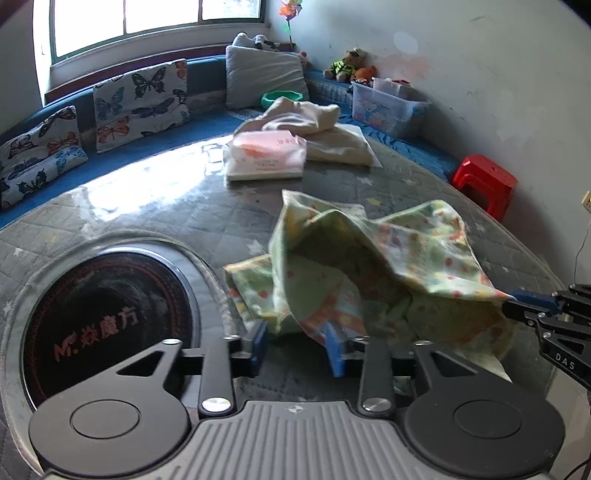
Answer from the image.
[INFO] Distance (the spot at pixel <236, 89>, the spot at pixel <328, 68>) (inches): 32.2
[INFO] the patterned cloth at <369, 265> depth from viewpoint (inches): 9.7
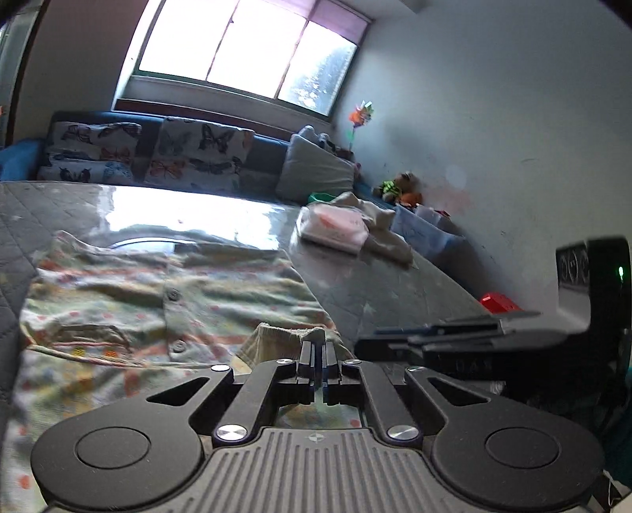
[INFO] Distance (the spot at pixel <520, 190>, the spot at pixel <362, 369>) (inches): 73.4
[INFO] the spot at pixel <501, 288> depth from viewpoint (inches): 60.3
